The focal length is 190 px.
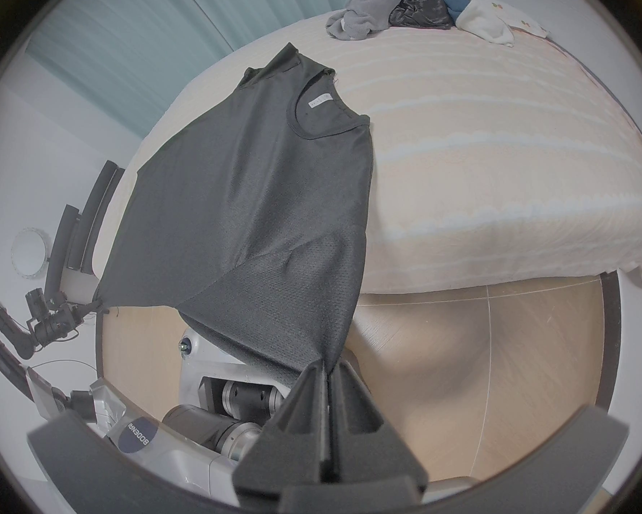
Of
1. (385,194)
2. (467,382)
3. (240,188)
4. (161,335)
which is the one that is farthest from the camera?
(161,335)

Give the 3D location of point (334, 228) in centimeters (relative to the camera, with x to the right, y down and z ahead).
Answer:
(1.0, -2.2, 14.4)

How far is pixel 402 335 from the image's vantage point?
46.3 cm

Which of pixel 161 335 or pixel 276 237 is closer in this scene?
pixel 276 237

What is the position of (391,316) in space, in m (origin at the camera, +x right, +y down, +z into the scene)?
(0.199, 0.165, 0.492)

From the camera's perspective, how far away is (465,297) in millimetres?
433

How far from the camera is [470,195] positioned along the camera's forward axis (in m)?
0.126

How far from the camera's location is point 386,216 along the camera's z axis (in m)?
0.151

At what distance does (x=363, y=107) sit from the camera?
18.5cm

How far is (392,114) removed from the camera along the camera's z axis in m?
0.167

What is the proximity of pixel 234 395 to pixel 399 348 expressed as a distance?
43.9cm

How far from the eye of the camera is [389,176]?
0.492ft

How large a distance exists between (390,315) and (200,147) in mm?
599

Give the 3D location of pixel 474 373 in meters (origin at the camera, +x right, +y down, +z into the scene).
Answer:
(0.401, 0.301, 0.351)

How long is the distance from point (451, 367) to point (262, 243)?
0.540 metres

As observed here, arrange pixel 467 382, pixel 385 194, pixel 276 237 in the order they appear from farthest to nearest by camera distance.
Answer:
1. pixel 467 382
2. pixel 276 237
3. pixel 385 194

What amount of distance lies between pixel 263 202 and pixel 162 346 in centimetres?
119.1

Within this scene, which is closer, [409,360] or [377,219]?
[377,219]

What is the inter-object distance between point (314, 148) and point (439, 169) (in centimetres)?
12.6

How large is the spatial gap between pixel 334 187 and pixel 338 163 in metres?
0.027

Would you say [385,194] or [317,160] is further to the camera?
[317,160]

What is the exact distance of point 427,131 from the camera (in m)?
0.146

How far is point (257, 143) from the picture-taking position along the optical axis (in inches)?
8.78
